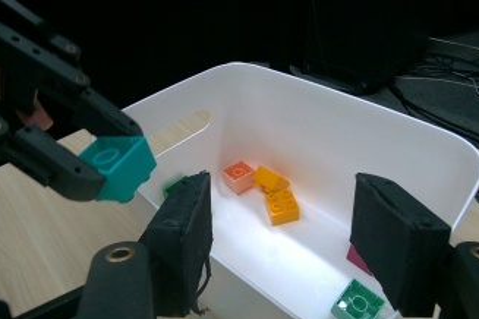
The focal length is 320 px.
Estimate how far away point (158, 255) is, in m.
0.068
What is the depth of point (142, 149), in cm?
16.7
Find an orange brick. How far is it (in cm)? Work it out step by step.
Location: (283, 208)
Opposite edges: (279, 192), (286, 222)
Span in pixels = √((286 - 279)² + (222 - 192)²) = 31 px
True span ≈ 3.4 cm
Distance = focal length × true span / span in pixels = 320 × 3.4 / 31 = 35.1 cm
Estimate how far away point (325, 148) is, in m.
0.322
